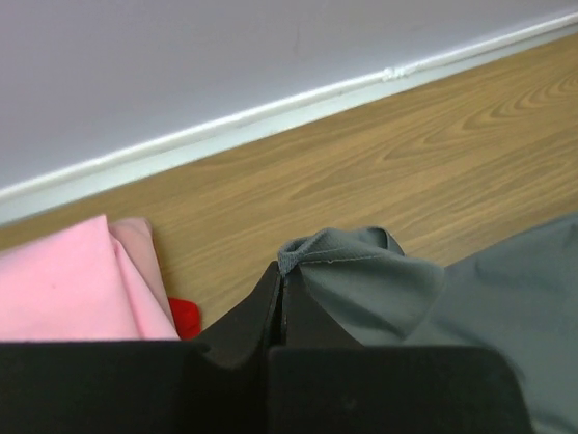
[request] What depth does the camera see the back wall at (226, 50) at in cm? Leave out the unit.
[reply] 32.7
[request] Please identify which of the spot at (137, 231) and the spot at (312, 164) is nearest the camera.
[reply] spot at (137, 231)
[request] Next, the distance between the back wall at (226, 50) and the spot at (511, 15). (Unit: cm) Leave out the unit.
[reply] 32.5
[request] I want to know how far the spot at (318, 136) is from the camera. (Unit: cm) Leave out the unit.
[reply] 39.2
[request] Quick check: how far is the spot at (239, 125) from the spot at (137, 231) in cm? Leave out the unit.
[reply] 14.4
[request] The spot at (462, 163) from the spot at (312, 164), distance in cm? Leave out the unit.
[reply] 14.3
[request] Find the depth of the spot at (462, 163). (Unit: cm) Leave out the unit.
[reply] 38.1
